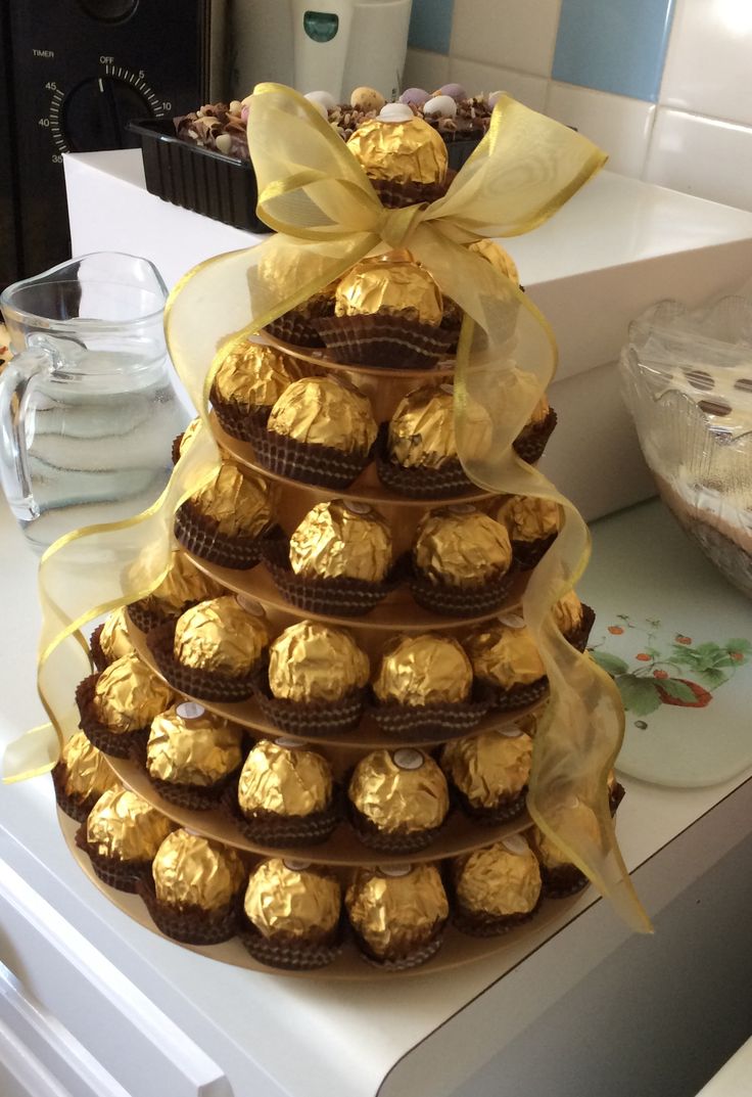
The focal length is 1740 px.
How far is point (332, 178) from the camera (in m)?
0.490
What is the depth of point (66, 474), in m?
0.747
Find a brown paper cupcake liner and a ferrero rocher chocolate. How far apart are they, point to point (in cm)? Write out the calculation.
Brown paper cupcake liner: pixel (384, 341), depth ≈ 49.9 cm
Ferrero rocher chocolate: pixel (325, 415), depth ≈ 50.1 cm
Gap in the image plane ≈ 2.7 cm
Depth gap = 50.1 - 49.9 = 0.2 cm
Straight-line distance = √(gap in the image plane² + depth gap²) = √(2.7² + 0.2²) = 2.7 cm
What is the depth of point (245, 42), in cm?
102.0
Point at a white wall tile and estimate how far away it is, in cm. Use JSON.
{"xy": [606, 123], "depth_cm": 97.7}
